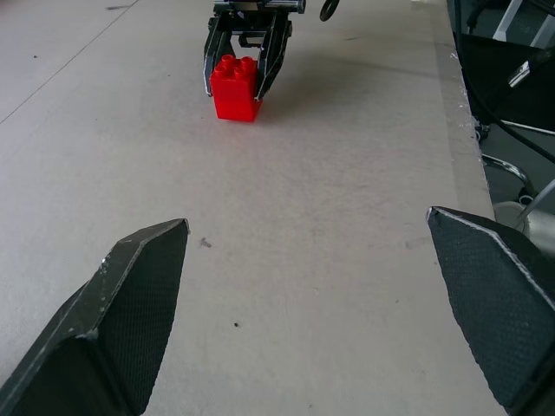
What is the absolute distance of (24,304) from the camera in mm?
193

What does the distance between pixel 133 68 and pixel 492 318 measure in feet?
1.23

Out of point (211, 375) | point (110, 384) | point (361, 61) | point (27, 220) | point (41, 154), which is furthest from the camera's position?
point (361, 61)

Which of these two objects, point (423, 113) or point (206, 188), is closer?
point (206, 188)

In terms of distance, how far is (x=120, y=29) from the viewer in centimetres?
39.9

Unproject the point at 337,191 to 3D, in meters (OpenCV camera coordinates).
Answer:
(0.042, -0.013, 0.241)

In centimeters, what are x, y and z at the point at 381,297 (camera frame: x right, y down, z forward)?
(5.8, 4.9, 19.0)

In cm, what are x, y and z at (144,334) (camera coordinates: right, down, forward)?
(-2.8, 2.7, 7.2)

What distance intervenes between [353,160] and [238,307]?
140mm

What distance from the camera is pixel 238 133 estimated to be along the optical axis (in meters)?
0.28

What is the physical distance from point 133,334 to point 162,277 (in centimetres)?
1.8

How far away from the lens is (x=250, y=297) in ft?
0.63

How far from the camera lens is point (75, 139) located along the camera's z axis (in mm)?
281

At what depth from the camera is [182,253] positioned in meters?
0.10

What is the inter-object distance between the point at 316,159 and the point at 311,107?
0.213 ft

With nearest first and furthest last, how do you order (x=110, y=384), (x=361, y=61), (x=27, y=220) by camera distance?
(x=110, y=384), (x=27, y=220), (x=361, y=61)

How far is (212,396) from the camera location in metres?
0.16

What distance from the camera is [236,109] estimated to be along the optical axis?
27.2 cm

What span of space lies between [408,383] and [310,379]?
0.154ft

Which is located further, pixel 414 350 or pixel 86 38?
pixel 86 38

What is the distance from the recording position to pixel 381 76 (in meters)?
0.33

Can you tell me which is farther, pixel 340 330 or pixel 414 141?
pixel 414 141

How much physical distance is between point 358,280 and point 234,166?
123 millimetres
